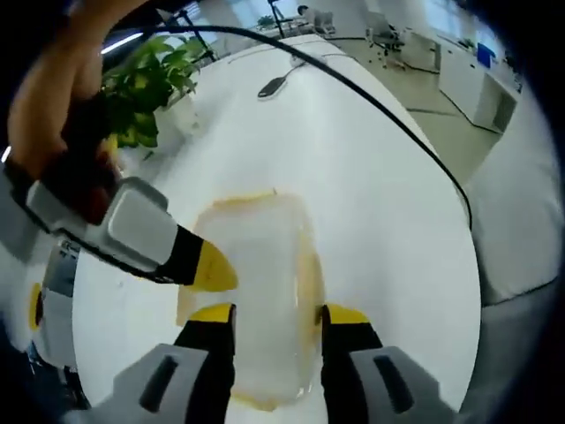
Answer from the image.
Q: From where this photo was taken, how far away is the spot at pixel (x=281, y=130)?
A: 0.311 m
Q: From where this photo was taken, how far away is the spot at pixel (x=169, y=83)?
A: 0.300 m
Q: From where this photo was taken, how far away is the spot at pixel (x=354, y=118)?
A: 0.278 m
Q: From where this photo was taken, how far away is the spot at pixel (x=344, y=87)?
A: 0.339 m
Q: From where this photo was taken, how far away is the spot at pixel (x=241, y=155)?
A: 0.309 m
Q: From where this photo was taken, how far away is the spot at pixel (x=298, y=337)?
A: 0.163 m
